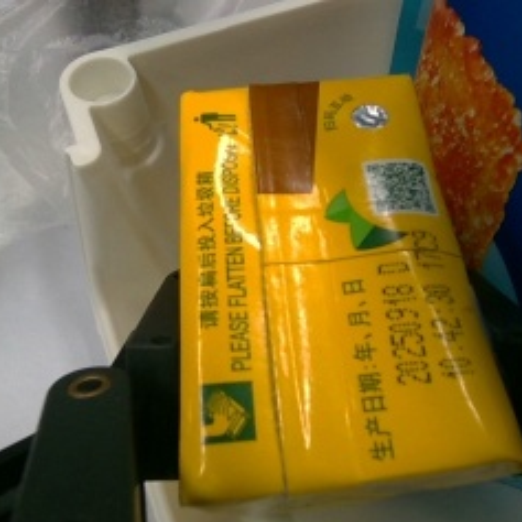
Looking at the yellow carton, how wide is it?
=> 4.4 cm or so.
